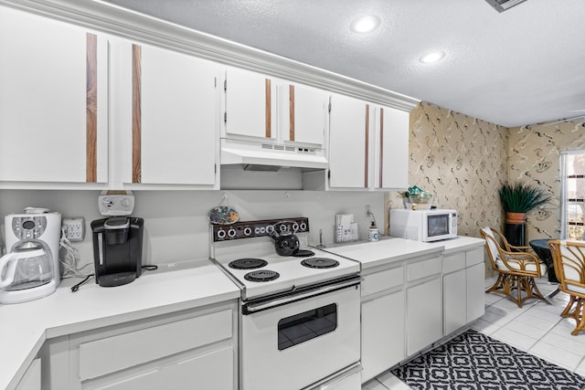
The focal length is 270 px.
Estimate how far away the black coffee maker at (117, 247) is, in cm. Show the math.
Edges: (117, 216), (117, 286)
Real span ≈ 37.7 cm
Span in pixels = 286 − 216 = 70 px
Depth = focal length × real span ÷ span in pixels = 270 × 37.7 ÷ 70 = 145.4 cm
